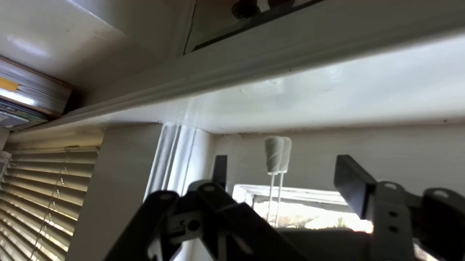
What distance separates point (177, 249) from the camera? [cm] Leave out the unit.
11.6
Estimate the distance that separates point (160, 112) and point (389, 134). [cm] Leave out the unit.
18.2
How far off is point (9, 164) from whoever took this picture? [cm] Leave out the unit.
70.7
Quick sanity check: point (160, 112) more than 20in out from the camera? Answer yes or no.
No
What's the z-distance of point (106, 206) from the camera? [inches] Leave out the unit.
11.2
